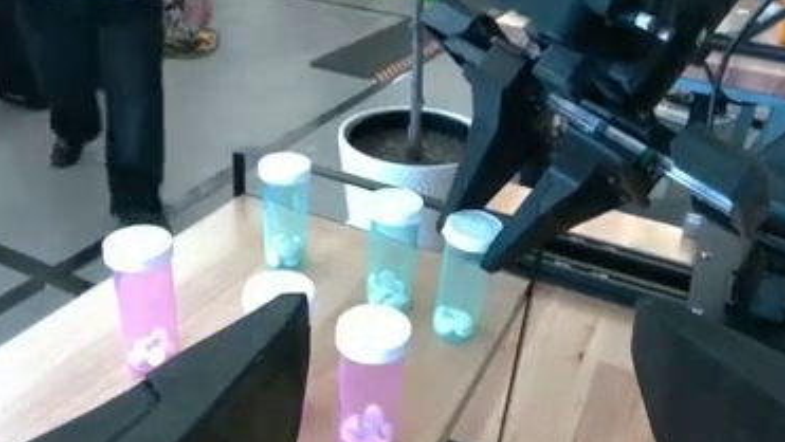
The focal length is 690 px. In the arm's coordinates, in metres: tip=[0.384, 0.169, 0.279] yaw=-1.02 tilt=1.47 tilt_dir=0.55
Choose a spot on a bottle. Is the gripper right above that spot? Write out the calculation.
Bottle: at (472, 227)
Where the gripper would land: below the picture
Gap right in the picture ~ 0.017 m
Gap up in the picture ~ 0.195 m
Picture right, in the arm's axes = (cos(yaw), sin(yaw)) = (cos(-1.02), sin(-1.02)) = (0.523, -0.852)
Picture up, in the arm's axes = (-sin(yaw), cos(yaw)) = (0.852, 0.523)
Move = gap right * picture right + gap up * picture up = 0.017 * (0.523, -0.852) + 0.195 * (0.852, 0.523) = (0.175, 0.088) m
Target = tip + move = (0.384, 0.169) + (0.175, 0.088) = (0.559, 0.257) m
Distance to move = sqrt(0.175**2 + 0.088**2) = 0.196 m
Lined up (within 0.02 m)? 0.196 >= 0.02, so no
